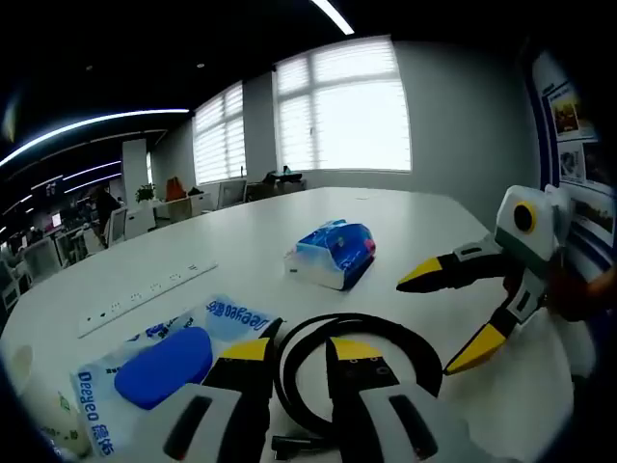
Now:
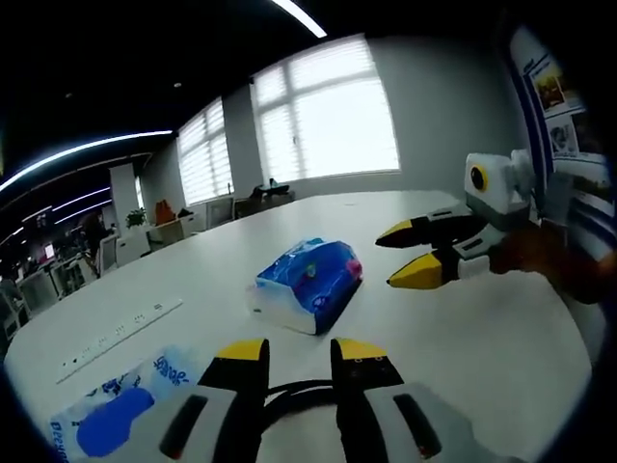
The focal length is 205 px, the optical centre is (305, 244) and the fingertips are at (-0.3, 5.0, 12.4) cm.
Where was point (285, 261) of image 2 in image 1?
[323, 232]
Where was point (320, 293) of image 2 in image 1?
[346, 259]
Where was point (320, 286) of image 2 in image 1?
[346, 255]
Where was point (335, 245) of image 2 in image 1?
[357, 226]
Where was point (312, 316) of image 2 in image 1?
[342, 274]
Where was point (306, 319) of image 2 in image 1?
[336, 276]
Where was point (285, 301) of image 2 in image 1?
[322, 261]
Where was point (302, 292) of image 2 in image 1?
[335, 256]
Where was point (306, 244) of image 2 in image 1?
[336, 222]
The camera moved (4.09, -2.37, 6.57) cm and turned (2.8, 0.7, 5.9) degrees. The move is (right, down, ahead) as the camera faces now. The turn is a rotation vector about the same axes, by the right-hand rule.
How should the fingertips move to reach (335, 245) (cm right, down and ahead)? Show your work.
Match in image 1: (357, 226)
Lens distortion: too large to triangulate
Depth ≈ 26.8 cm
Right of the camera = (x - centre x) × depth / focal length = (335 - 305) × 26.8 / 205 = 3.9 cm
Down from the camera = (y - centre y) × depth / focal length = (245 - 244) × 26.8 / 205 = 0.1 cm
Offset = (right, down, depth) - fingertips = (3.9, 0.1, 26.8) - (-0.3, 5.0, 12.4) = (4.2, -4.9, 14.4) cm
Between the fingers? no
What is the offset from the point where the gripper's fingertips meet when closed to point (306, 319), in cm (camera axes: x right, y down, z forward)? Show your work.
Match in image 1: (336, 276)
Lens distortion: too large to triangulate
Depth ≈ 19.3 cm
Right of the camera ≈ 0.0 cm
Down from the camera ≈ 7.4 cm
Offset = (right, down, depth) - fingertips = (0.0, 7.4, 19.3) - (-0.3, 5.0, 12.4) = (0.3, 2.4, 6.9) cm
Between the fingers? no
